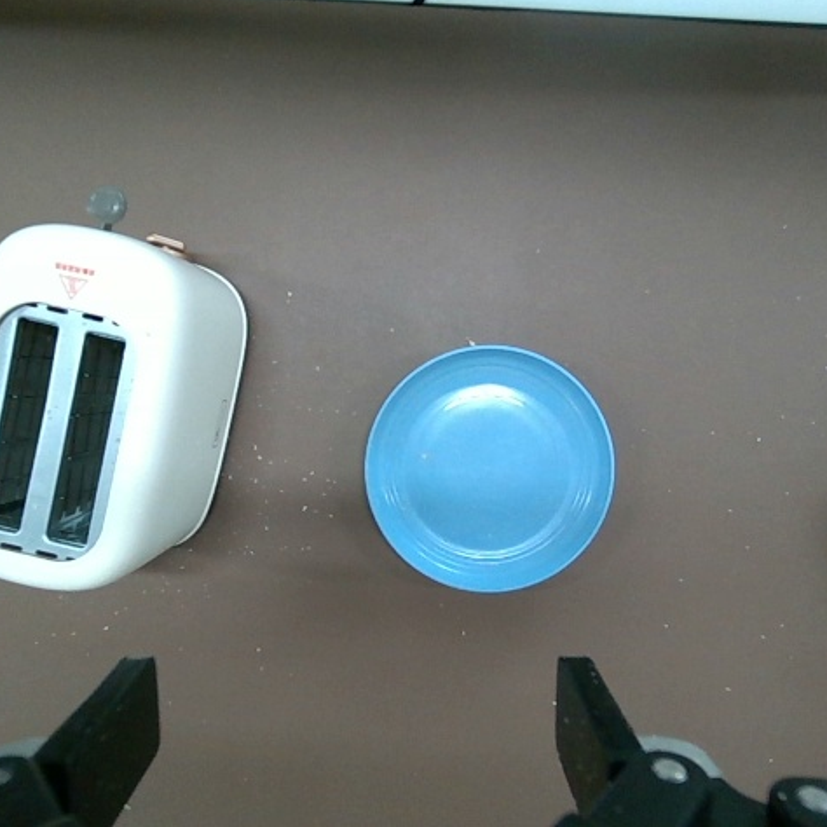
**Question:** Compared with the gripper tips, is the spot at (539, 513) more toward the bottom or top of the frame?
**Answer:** top

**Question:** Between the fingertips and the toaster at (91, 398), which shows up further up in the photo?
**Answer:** the toaster at (91, 398)

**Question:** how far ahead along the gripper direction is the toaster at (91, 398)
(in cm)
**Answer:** 27.0 centimetres

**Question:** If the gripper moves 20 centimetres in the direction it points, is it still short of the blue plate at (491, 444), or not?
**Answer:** yes

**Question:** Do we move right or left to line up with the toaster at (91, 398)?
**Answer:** left

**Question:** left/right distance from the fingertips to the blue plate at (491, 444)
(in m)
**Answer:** right 0.082 metres

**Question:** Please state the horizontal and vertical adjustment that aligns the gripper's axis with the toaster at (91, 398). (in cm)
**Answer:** left 18.8 centimetres, up 5.0 centimetres

